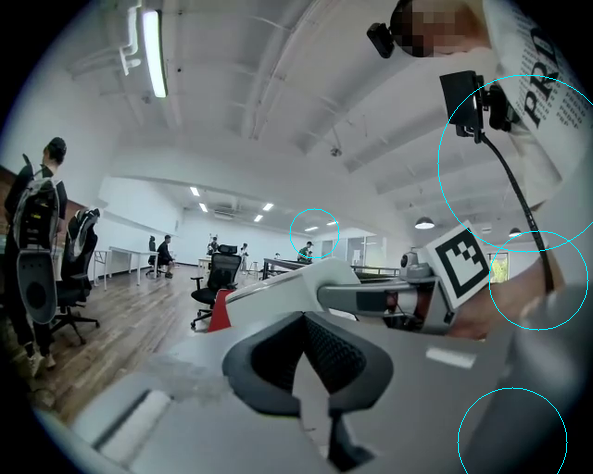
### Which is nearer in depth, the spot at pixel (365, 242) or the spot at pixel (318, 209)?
the spot at pixel (318, 209)

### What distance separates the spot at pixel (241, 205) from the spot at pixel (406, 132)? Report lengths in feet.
17.4ft

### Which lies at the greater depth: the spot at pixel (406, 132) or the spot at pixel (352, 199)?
the spot at pixel (352, 199)

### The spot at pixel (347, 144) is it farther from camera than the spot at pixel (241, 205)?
no

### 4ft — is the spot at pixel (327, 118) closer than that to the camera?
no

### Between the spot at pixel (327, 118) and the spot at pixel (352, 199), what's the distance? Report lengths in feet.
6.8ft

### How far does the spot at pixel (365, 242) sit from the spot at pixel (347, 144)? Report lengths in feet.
11.6ft

